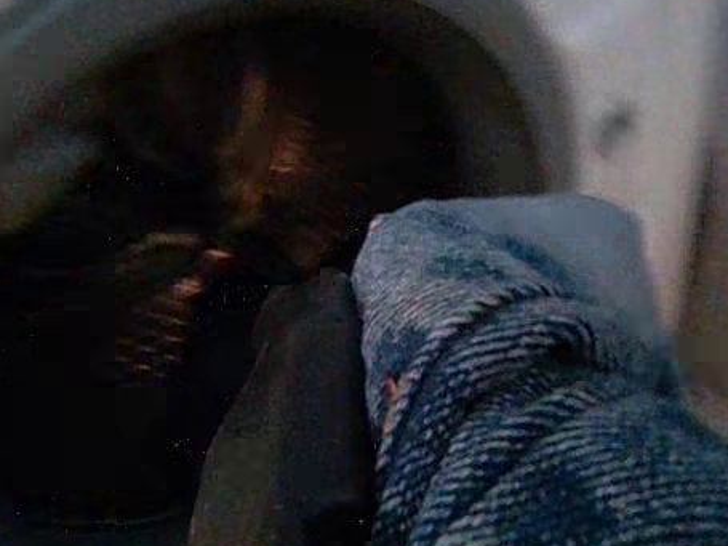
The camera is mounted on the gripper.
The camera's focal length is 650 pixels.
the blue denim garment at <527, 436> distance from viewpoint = 57 mm
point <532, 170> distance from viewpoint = 333 mm
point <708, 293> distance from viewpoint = 610 mm
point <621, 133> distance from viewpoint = 340 mm
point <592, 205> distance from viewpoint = 113 mm
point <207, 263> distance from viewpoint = 756 mm
